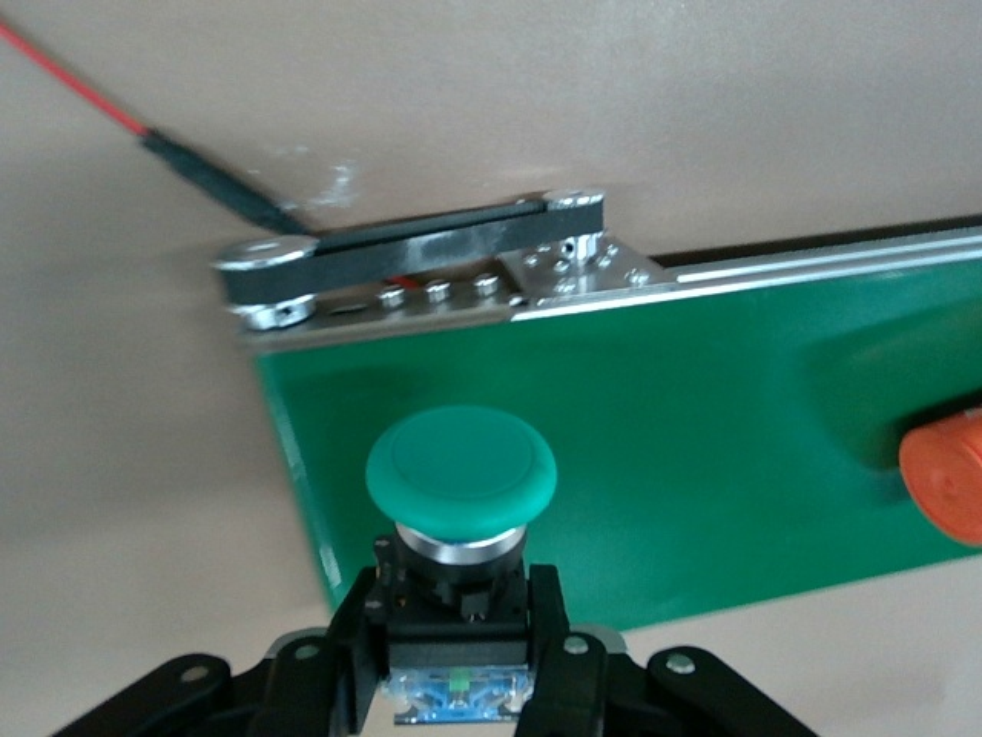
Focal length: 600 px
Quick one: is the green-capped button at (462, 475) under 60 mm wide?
yes
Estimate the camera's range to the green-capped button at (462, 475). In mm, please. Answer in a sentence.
From the lens, the green-capped button at (462, 475) is about 130 mm away.
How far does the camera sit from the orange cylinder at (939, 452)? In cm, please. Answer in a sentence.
From the lens, the orange cylinder at (939, 452) is about 22.1 cm away.
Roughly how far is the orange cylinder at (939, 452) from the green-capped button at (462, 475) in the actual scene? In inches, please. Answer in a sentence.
From the orange cylinder at (939, 452) to the green-capped button at (462, 475) it is 7.8 in.
